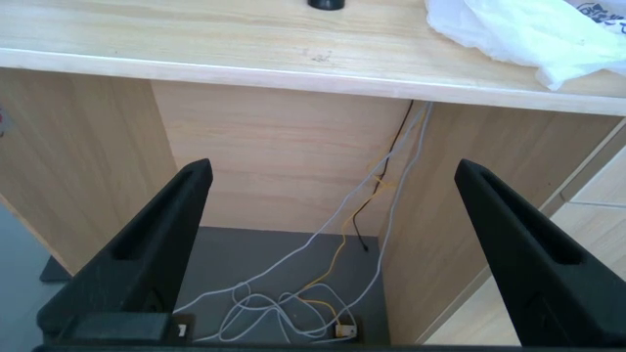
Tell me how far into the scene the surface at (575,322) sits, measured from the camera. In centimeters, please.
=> 7.3cm.
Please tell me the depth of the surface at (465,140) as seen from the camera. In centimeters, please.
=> The surface at (465,140) sits about 68.9cm away.
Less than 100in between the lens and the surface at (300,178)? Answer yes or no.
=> yes
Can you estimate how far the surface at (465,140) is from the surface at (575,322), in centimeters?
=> Approximately 67.9cm.
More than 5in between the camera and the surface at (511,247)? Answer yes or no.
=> no
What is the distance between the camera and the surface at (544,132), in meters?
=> Estimated at 0.473m.
